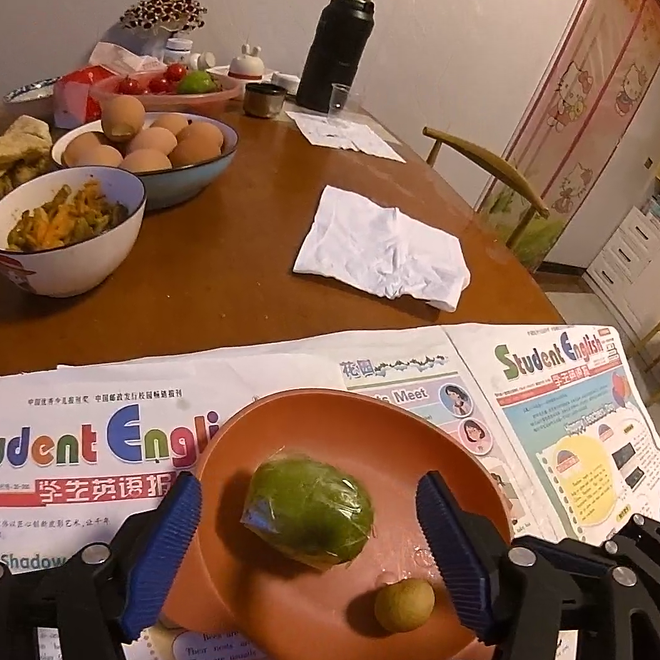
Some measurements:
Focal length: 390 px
Between the newspaper @ (57, 448) and the desk @ (214, 267), the one that comes first in depth is the newspaper.
Of the pair the orange plate @ (233, 448) and the wrapped green fruit @ (308, 509), the one farther out is the orange plate.
To fit around the wrapped green fruit @ (308, 509), the fingers should spread 2.0 inches.
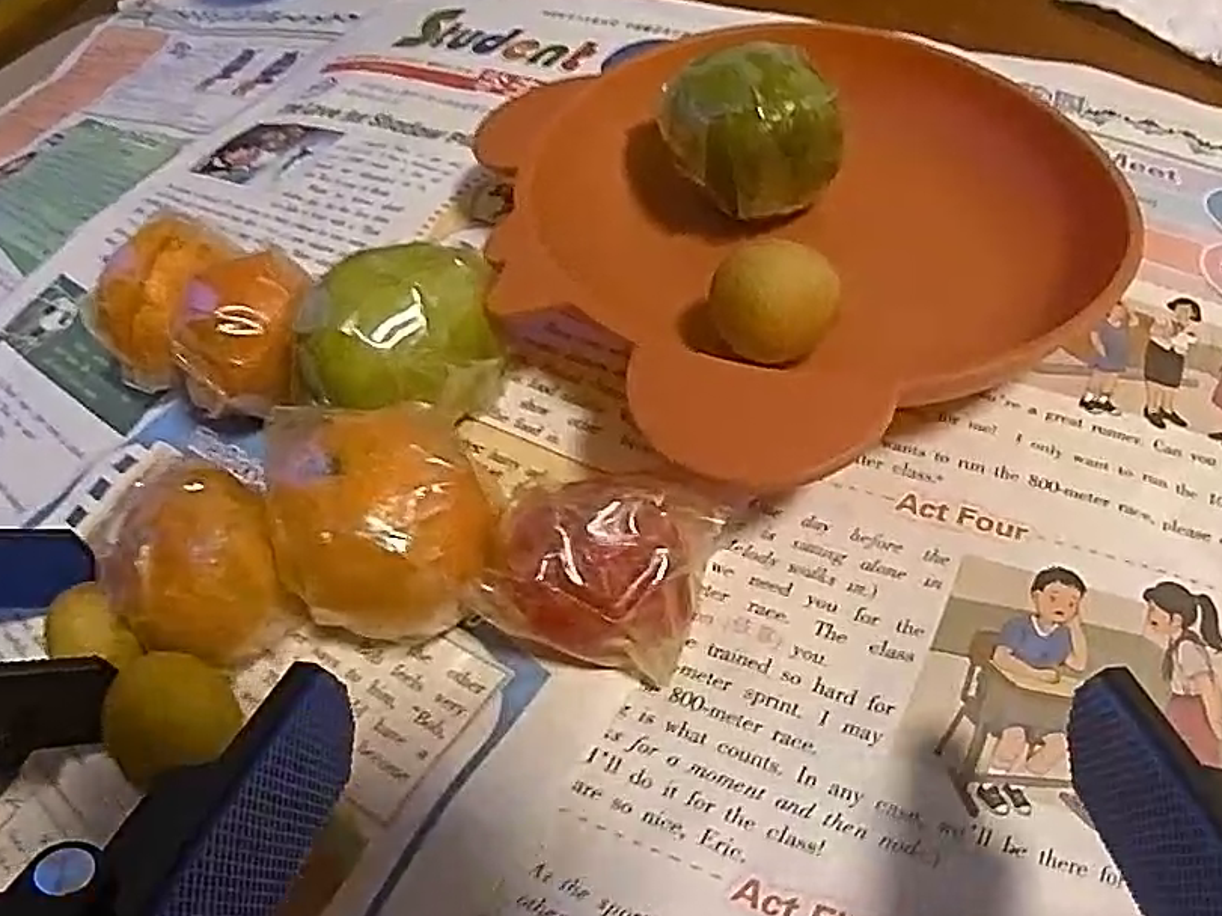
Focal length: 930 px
Between the wrapped green fruit @ (755, 130) and the red fruit @ (594, 567), the one that comes first in depth is the red fruit.
To fit around the red fruit @ (594, 567), the fingers should spread 1.3 inches.
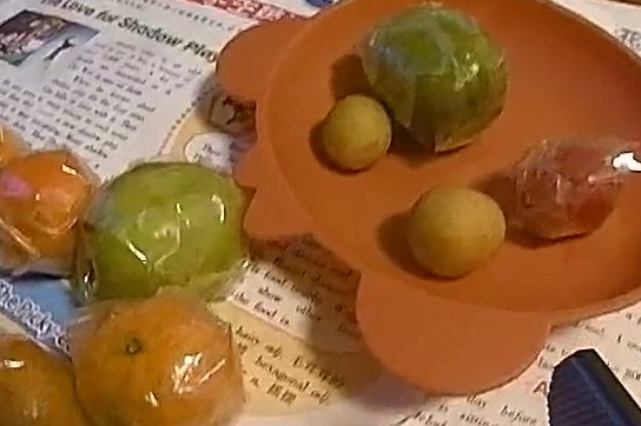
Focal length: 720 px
Between the red wrapped fruit @ (566, 190) and the orange plate @ (625, 90), the one that comes first in depth is the red wrapped fruit.
